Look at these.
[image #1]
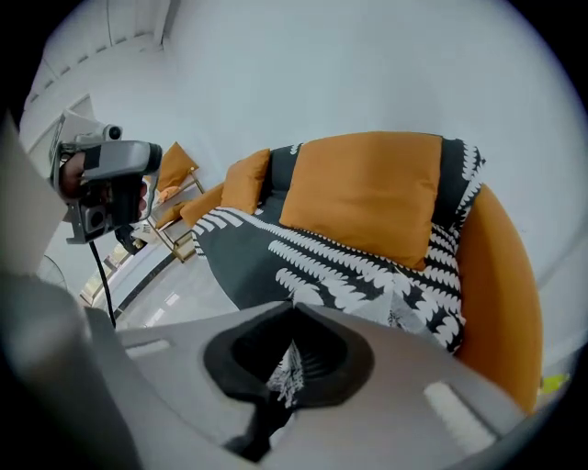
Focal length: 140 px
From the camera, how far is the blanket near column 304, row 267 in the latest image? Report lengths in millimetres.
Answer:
381 millimeters
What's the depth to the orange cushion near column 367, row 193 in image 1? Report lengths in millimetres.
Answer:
343 millimeters
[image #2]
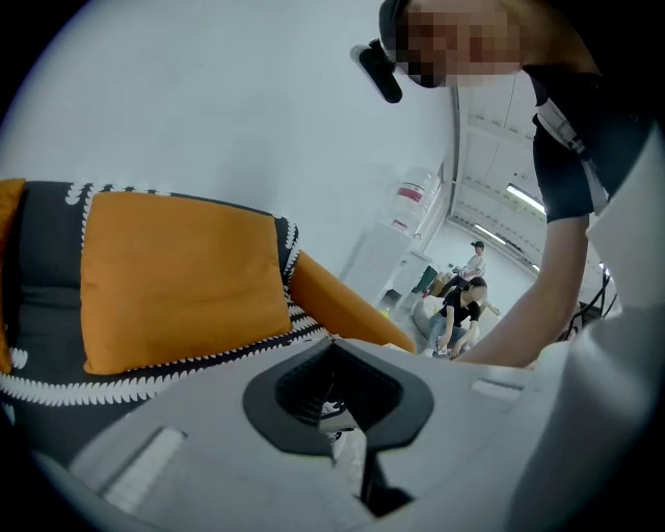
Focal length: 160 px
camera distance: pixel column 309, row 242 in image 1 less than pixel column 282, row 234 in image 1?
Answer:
Yep
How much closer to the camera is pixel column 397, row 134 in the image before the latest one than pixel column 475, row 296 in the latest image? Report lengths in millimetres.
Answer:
965 millimeters
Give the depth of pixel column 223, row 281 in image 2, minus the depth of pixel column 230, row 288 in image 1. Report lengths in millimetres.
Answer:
-100 millimeters
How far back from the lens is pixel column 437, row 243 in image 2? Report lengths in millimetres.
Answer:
4433 millimeters
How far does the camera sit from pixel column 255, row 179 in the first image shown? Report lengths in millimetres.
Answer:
727 millimeters
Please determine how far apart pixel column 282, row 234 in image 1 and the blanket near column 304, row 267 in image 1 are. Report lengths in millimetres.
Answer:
179 millimeters
